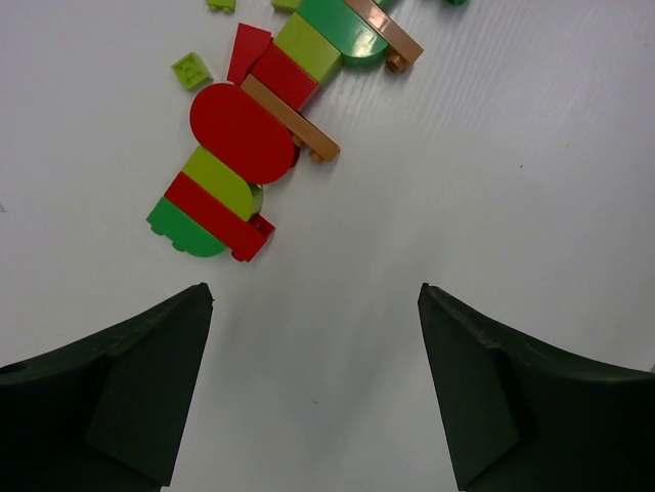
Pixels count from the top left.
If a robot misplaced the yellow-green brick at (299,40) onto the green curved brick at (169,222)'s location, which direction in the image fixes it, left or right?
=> right
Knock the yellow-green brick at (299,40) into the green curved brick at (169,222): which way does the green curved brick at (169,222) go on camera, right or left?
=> left
